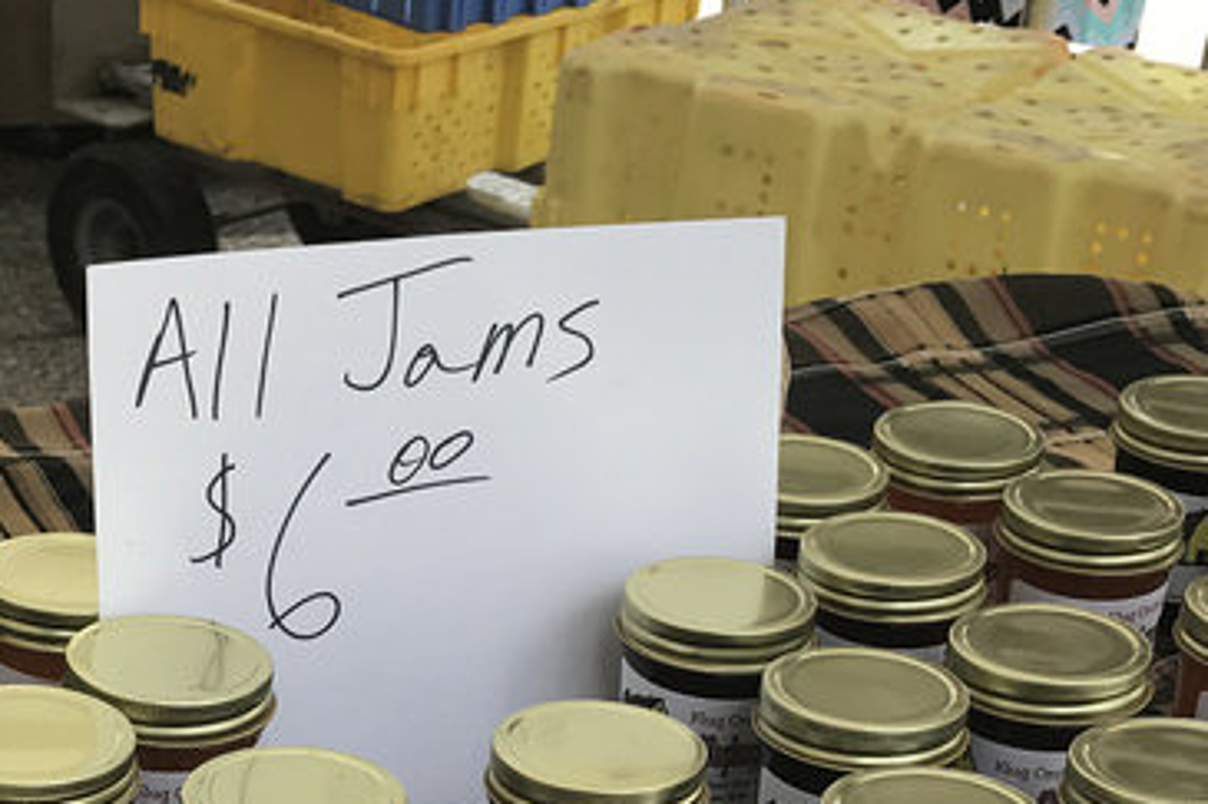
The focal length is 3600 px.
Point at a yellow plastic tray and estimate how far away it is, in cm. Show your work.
Pixel: (369, 81)
Endpoints: (157, 81), (693, 14)
Span in pixels = sqrt((693 - 157)**2 + (81 - 14)**2) = 540 px
Real span ~ 49.4 cm
Distance = focal length * real span / span in pixels = 3600 * 49.4 / 540 = 329.3 cm
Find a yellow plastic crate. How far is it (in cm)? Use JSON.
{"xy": [987, 157], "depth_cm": 246.2}
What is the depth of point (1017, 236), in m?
2.472
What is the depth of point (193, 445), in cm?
164.1
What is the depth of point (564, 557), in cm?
171.4
